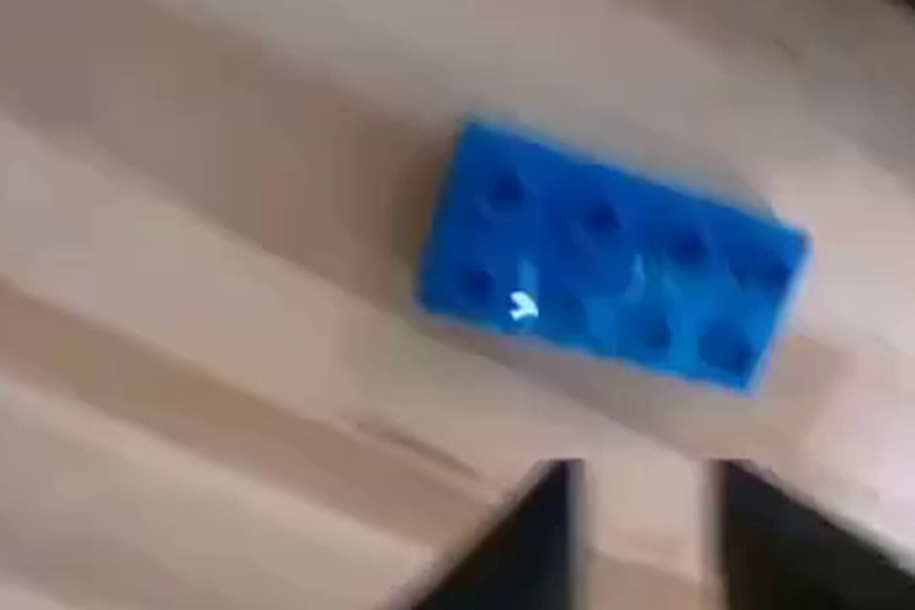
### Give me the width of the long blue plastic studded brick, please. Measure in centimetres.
3.2 cm

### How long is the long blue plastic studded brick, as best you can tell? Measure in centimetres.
6.6 cm

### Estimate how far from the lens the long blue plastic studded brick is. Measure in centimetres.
15.1 cm

